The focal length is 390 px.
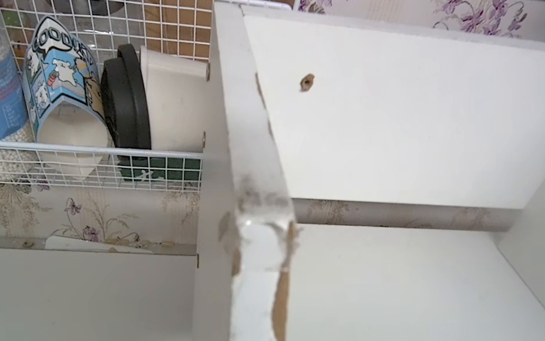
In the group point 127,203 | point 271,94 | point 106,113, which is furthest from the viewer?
point 127,203

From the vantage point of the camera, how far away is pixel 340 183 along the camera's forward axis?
0.20 meters

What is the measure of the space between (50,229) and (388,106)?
51.1 cm

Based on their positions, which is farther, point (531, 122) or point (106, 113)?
point (106, 113)

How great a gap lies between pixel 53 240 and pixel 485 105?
0.53m

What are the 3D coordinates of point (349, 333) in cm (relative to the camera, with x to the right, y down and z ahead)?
(3.6, 7.3, 18.2)

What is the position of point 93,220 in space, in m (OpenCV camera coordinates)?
(-0.251, 0.067, 0.531)

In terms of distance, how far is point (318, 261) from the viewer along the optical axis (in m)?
0.21

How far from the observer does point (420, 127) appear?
192mm

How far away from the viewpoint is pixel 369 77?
175 millimetres

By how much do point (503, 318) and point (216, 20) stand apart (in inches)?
7.68

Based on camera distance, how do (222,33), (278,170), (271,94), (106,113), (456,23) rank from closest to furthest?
(278,170) < (222,33) < (271,94) < (106,113) < (456,23)

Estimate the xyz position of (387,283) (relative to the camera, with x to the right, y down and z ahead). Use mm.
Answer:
(61, 58, 212)

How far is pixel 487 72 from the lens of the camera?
0.18m

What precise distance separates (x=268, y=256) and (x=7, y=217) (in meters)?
0.57

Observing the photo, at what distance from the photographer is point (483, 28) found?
0.49m

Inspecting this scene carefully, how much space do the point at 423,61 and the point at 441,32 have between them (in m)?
0.01

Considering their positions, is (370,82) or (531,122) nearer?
(370,82)

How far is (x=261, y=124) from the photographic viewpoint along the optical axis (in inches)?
3.45

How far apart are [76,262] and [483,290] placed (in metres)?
0.46

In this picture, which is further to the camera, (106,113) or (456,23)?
(456,23)

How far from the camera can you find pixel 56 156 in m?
0.28

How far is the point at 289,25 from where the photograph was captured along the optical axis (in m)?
0.16
